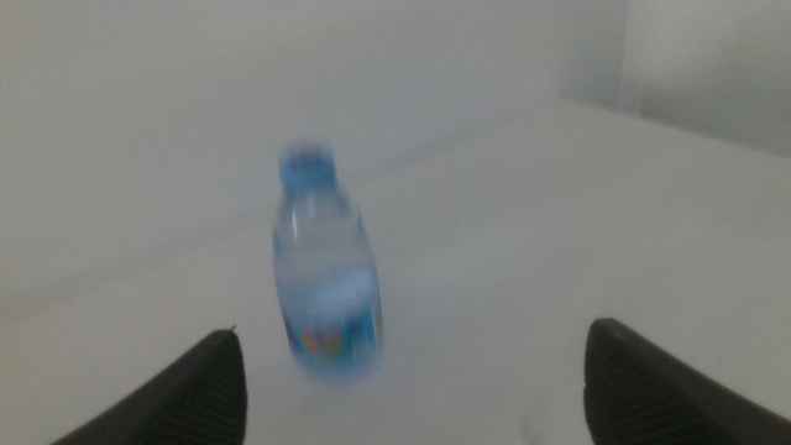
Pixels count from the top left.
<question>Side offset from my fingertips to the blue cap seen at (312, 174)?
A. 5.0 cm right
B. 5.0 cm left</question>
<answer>B</answer>
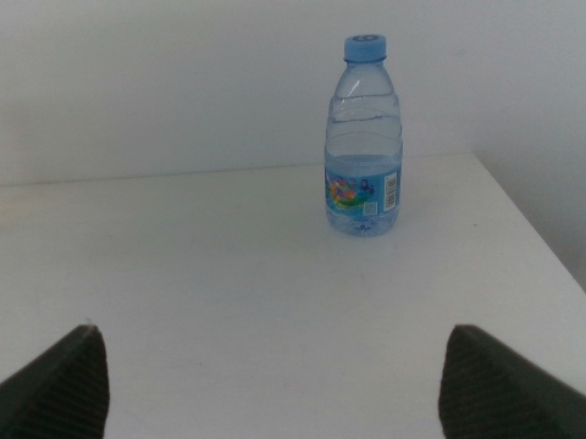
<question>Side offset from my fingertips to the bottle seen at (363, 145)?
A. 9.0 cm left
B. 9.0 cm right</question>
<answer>B</answer>
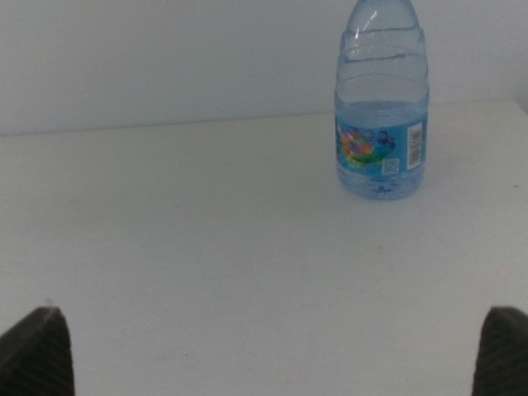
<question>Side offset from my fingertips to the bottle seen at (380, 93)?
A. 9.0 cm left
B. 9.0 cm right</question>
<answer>B</answer>
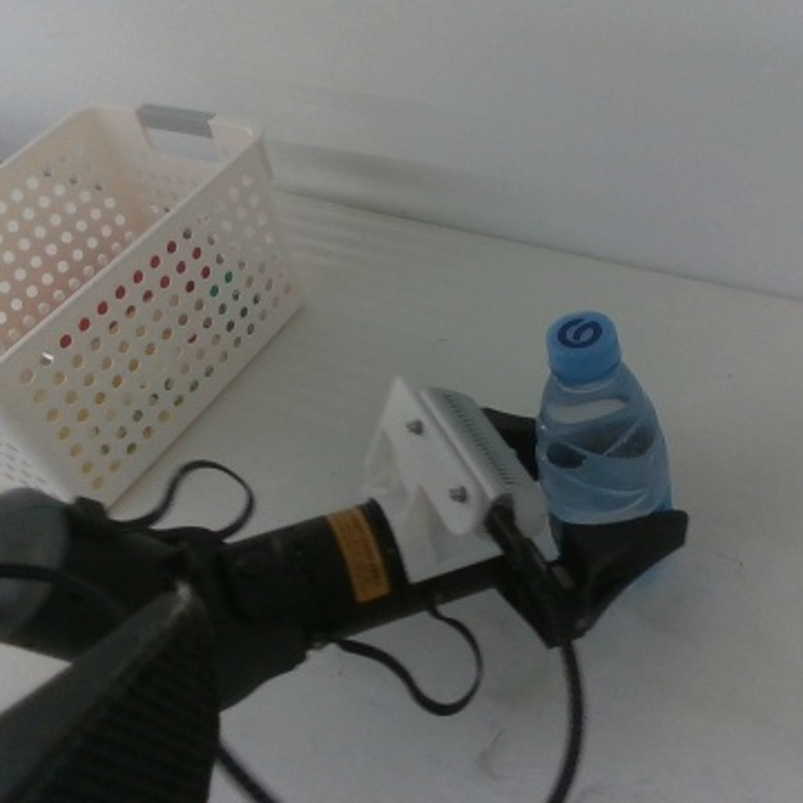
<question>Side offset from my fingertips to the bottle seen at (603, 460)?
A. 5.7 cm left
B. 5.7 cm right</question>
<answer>B</answer>
